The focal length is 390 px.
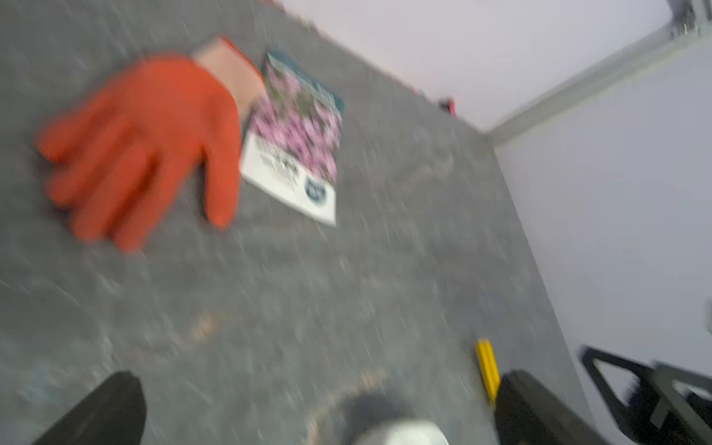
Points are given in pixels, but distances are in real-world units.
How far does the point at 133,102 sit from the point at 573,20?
734 mm

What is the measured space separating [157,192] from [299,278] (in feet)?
0.46

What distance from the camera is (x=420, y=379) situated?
1.384 ft

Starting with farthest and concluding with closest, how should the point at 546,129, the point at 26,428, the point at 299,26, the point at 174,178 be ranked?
the point at 546,129, the point at 299,26, the point at 174,178, the point at 26,428

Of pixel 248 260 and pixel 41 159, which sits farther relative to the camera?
pixel 248 260

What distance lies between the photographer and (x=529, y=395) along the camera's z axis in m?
0.09

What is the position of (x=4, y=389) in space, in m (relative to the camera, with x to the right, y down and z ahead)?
(-0.172, 0.077, 0.183)

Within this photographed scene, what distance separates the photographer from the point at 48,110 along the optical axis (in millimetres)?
227

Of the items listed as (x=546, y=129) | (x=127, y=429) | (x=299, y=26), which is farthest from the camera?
(x=546, y=129)

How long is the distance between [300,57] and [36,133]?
30.7 centimetres

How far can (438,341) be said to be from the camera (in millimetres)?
469

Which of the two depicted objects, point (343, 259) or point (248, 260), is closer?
point (248, 260)

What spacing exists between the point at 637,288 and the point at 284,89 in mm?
658

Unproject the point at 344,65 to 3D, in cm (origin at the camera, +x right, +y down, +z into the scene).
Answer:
(-1.6, -20.8, 53.0)

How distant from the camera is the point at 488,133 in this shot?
92.4 cm

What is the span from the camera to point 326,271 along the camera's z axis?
0.37m

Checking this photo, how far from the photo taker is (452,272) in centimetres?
54.8

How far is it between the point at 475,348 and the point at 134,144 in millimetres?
446

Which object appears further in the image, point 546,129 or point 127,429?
point 546,129

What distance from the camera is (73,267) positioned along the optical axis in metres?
0.22

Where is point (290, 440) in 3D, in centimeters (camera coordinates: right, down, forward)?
(-4.8, 14.3, 29.2)

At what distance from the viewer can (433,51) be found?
688 mm

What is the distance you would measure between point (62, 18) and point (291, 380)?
1.006 ft
